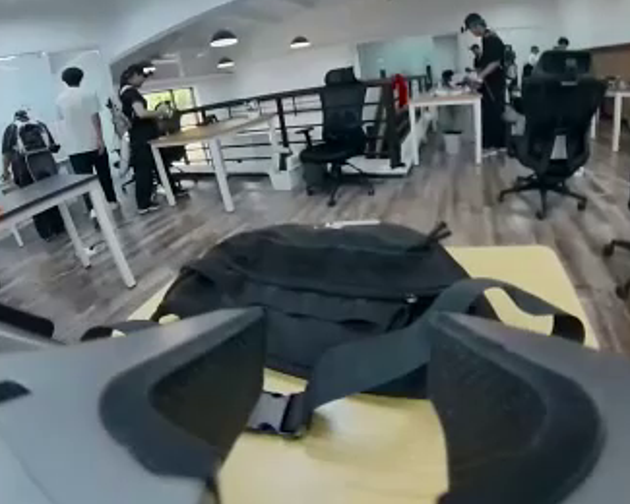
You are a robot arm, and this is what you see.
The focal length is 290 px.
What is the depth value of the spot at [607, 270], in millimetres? 1164 millimetres
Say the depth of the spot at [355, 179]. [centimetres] 296 centimetres
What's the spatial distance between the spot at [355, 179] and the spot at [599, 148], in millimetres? 3281 millimetres
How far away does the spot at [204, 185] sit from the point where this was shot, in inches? 148 inches
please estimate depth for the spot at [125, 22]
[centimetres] 323 centimetres
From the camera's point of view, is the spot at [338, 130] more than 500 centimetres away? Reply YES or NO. NO
